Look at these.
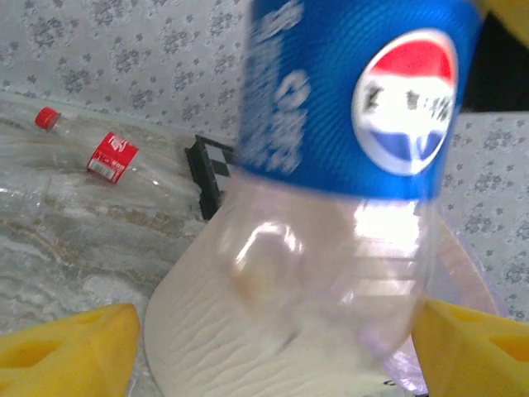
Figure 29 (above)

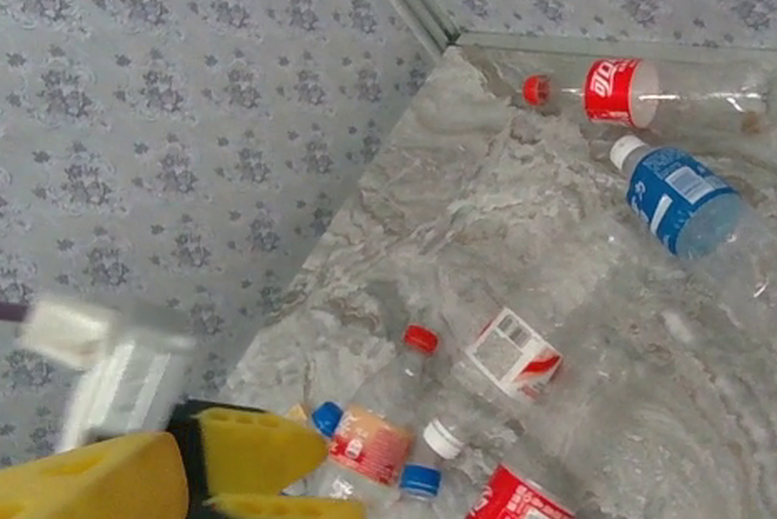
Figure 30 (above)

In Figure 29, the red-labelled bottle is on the left.
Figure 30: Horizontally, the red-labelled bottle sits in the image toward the right.
